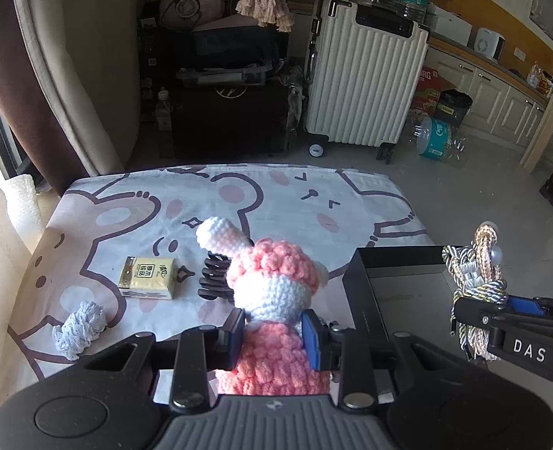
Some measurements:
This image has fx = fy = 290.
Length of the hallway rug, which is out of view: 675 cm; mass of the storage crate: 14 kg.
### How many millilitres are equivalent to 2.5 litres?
There are 2,500 millilitres in 2.5 litres.

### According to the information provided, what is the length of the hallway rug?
The length of the hallway rug is 675 cm.

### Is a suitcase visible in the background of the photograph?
Yes, a suitcase is visible in the background.

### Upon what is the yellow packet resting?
On the patterned tablecloth

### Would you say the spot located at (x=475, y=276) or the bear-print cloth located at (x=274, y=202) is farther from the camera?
the bear-print cloth

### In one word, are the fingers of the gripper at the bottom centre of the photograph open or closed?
Open

